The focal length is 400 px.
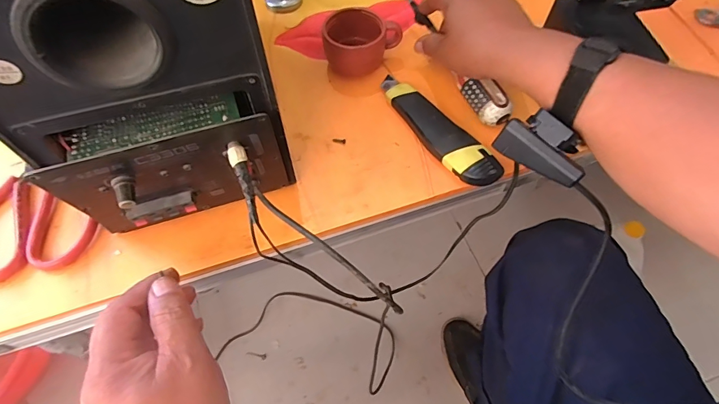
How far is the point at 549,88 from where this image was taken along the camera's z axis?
0.308 meters

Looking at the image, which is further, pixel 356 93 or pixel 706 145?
pixel 356 93

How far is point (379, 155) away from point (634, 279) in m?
0.285

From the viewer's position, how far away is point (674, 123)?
0.249 m

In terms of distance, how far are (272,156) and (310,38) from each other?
0.227 m

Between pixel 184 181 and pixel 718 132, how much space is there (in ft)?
1.135

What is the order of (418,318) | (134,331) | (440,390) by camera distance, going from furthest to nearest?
(418,318) > (440,390) > (134,331)

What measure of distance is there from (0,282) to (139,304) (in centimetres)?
16.6

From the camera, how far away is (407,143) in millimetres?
402

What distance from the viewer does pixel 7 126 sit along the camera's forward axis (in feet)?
0.774

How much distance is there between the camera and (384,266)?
0.863m

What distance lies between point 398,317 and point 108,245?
1.992ft

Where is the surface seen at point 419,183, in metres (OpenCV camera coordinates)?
(0.056, -0.018, 0.377)

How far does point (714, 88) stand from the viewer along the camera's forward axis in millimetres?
242

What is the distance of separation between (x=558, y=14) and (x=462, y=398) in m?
0.630

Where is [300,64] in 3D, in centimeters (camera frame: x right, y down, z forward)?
(-6.6, -15.4, 45.3)

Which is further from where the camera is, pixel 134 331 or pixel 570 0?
pixel 570 0

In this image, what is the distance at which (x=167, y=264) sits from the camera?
0.343 meters

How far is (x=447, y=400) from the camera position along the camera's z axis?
735mm

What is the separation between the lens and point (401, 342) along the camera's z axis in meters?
0.813

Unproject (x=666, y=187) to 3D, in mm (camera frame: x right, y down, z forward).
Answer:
(195, -9, 256)

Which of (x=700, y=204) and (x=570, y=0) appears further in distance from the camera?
(x=570, y=0)

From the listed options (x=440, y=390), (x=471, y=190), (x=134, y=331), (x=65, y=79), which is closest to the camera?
(x=65, y=79)
